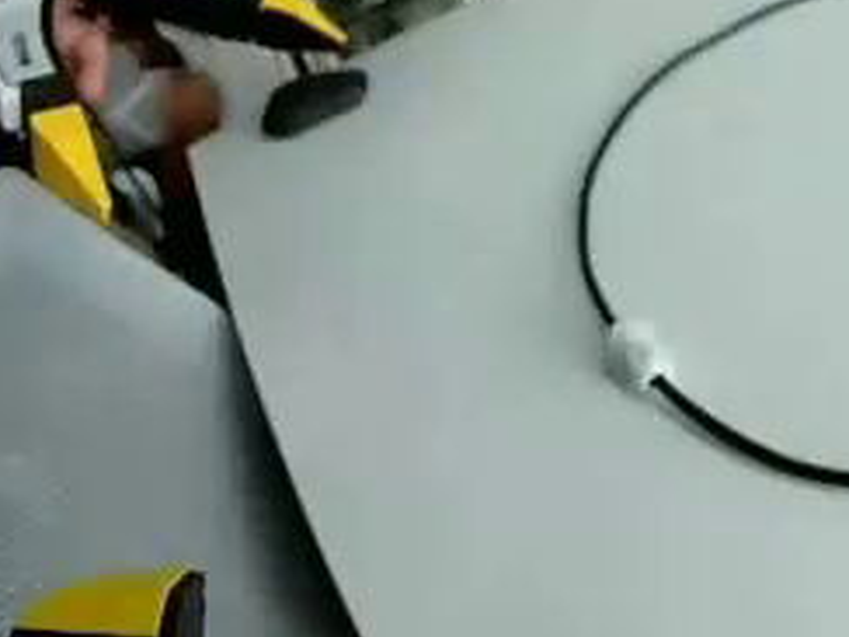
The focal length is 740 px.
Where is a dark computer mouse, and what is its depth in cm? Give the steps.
Position in the image: (304, 102)
Opposite edges: (263, 123), (362, 73)
Size in pixels = sqrt((362 - 263)**2 + (123 - 73)**2) = 111 px
True size ~ 9.3 cm
Distance from the camera = focal length * true size / size in pixels = 740 * 9.3 / 111 = 62.0 cm
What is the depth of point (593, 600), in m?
0.23
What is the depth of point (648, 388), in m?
0.30
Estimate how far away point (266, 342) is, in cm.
39.3
